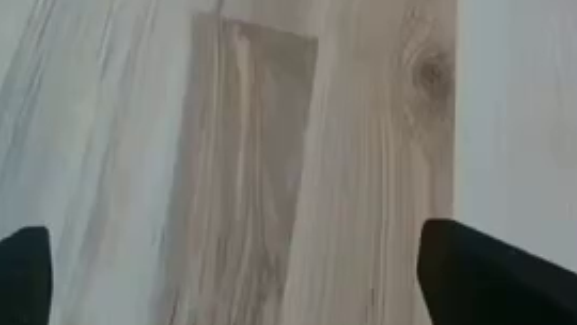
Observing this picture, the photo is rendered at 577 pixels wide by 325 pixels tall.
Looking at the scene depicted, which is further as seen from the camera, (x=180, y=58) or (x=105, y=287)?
(x=180, y=58)

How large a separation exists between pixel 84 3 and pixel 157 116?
4.5 centimetres

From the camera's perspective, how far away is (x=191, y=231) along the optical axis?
0.592ft

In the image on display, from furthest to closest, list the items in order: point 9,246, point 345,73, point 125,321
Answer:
point 345,73 > point 125,321 > point 9,246

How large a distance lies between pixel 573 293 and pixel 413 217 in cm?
11.3

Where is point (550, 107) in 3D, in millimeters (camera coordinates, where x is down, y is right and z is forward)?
(-17, 78, 226)

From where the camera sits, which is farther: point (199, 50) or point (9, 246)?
point (199, 50)

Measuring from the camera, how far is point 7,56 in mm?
188

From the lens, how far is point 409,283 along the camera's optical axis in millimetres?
189

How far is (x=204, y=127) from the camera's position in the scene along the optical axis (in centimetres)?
19.4

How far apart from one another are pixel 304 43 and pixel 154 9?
0.047m

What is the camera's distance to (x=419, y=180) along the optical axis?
0.204 m

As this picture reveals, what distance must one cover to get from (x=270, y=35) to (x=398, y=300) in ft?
0.281

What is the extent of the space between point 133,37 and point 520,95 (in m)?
0.120

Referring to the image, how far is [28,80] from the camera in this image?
18.7cm

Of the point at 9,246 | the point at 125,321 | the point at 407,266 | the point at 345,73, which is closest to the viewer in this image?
the point at 9,246

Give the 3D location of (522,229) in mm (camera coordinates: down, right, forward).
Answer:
(18, 63, 205)

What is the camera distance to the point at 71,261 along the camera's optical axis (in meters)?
0.169

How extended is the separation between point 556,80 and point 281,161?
0.314ft

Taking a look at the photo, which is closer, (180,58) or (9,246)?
(9,246)

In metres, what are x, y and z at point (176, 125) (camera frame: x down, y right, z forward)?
(-0.011, -0.032, 0.192)

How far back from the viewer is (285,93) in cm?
20.6

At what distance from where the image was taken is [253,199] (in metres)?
0.189
